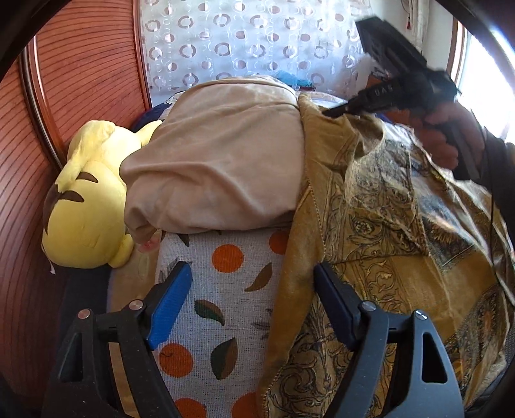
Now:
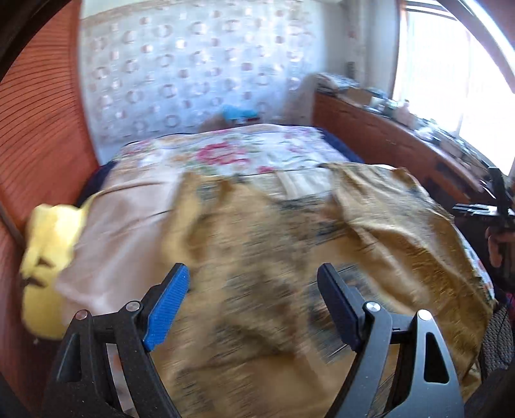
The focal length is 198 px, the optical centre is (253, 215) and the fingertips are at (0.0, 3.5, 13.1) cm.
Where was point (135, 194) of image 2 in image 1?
[247, 87]
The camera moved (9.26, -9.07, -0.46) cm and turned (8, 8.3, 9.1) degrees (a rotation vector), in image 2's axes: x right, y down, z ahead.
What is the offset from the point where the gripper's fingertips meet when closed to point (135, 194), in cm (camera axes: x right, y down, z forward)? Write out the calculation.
In image 1: (247, 87)
Lens distortion: too large to triangulate
Depth by eye ~ 21.6 cm
Right of the camera ~ -14.9 cm
Down from the camera ~ -2.7 cm
From the fingertips = (right, down, depth) - fingertips = (-14.9, -2.7, 21.6) - (0.0, 3.5, 13.1) = (-14.9, -6.2, 8.5) cm
Would the fingertips close on that exact spot? no
